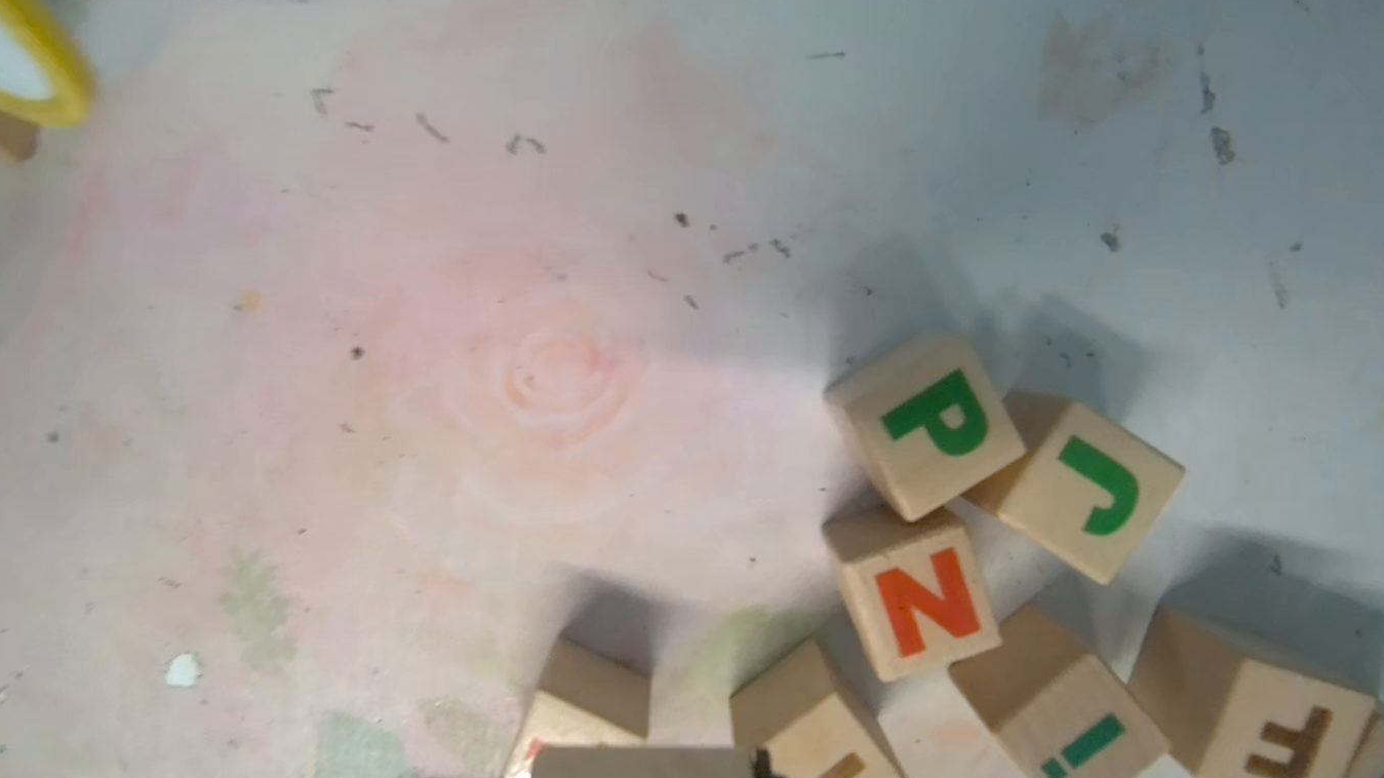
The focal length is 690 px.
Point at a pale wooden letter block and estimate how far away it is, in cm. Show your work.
Location: (1049, 695)
Opposite edges: (1008, 751), (1107, 667)
Apparent span = √((1107 - 1008)² + (751 - 667)²) = 130 px
Physical span ≈ 2.9 cm
Depth = focal length · physical span / apparent span = 690 · 2.9 / 130 = 15.4 cm
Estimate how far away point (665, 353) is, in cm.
18.6
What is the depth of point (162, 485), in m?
0.200
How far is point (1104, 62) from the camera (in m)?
0.171
